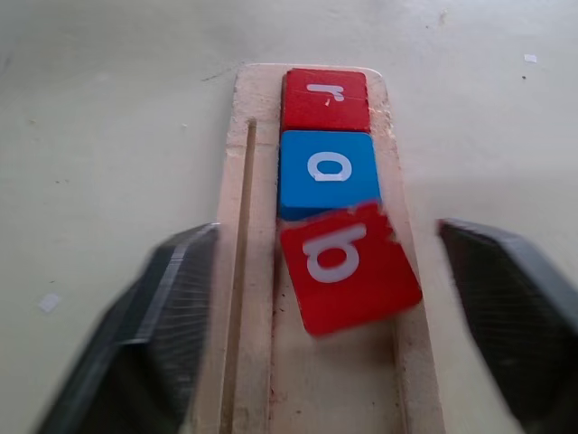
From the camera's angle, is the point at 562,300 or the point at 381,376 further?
the point at 381,376

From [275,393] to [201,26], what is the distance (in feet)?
0.547

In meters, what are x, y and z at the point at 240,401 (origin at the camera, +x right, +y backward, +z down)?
(-0.011, -0.089, 0.046)

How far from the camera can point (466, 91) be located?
6.08 inches

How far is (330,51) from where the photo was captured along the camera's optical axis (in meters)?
0.168

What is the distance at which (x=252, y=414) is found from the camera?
88mm

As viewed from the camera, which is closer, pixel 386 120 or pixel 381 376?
pixel 381 376

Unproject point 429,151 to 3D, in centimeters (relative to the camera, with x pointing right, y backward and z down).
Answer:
(5.6, -13.8, -2.5)

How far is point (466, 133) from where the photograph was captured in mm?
143

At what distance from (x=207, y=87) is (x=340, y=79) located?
2.21 inches

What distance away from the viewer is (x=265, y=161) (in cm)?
12.6

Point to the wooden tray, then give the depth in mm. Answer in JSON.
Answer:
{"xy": [243, 271], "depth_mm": 106}

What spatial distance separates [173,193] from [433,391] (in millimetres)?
99

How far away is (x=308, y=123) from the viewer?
128 millimetres

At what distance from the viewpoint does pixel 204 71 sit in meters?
0.157

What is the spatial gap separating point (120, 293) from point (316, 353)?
6.0cm

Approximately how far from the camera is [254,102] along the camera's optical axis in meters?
0.140
